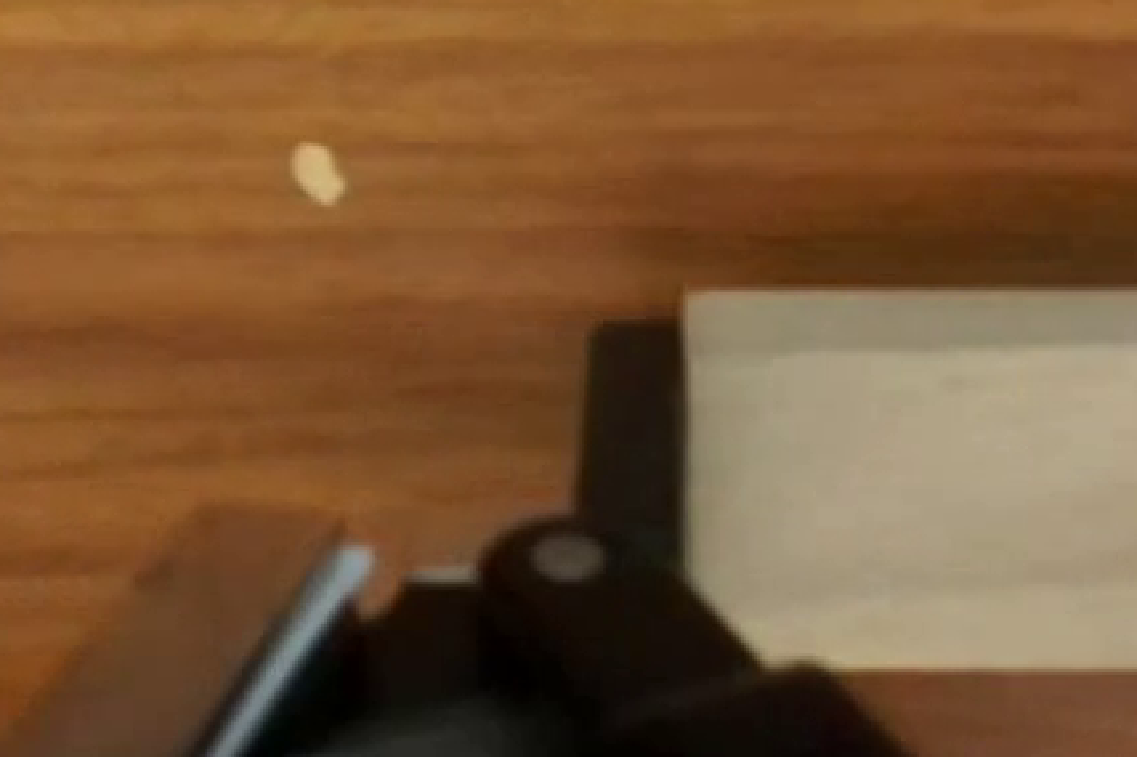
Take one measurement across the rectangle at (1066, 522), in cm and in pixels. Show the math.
Actual size ≈ 3.1 cm
Endpoints: (1066, 290), (1066, 670)
Apparent size = 670 - 290 = 380 px
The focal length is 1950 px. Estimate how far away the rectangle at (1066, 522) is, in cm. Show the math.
Distance from the camera = focal length × actual size / apparent size = 1950 × 3.1 / 380 = 15.9 cm
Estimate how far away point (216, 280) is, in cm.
18.1
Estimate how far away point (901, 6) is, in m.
0.17
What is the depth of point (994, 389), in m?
0.15
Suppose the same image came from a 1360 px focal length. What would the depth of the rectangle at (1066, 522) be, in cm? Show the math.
Distance from the camera = focal length × actual size / apparent size = 1360 × 3.1 / 380 = 11.1 cm
